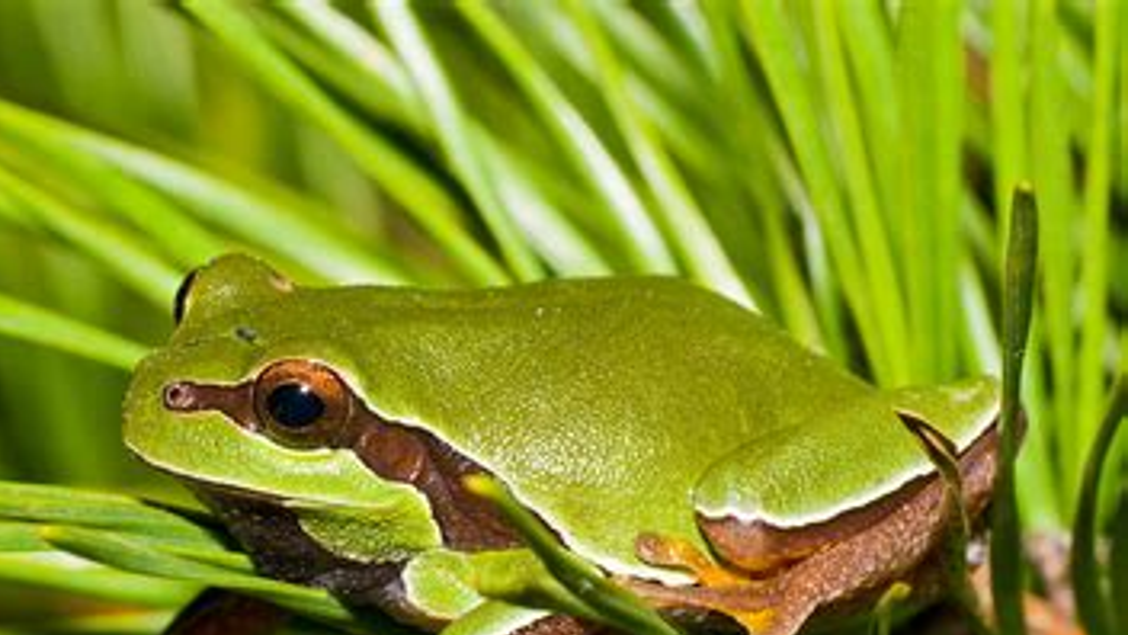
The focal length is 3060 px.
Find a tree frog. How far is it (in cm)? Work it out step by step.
Pixel: (568, 440)
Edges: (145, 460), (991, 460)
Apparent size = 991 - 145 = 846 px
True size ≈ 3.6 cm
Depth = focal length · true size / apparent size = 3060 · 3.6 / 846 = 13.0 cm
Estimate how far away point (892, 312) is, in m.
0.13
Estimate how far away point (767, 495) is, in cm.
12.7
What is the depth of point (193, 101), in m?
0.17
